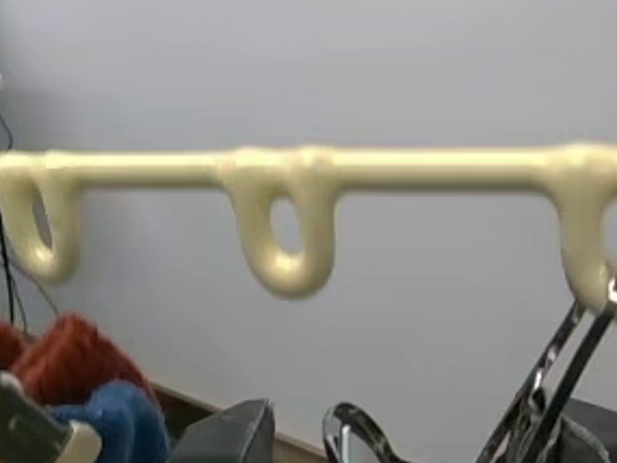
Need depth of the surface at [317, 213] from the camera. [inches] 3.7 inches
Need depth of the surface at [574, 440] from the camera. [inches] 3.3 inches
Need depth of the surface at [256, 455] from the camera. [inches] 3.4 inches
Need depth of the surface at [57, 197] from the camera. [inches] 4.3 inches
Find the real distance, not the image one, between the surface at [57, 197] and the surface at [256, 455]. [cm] 4.4 centimeters
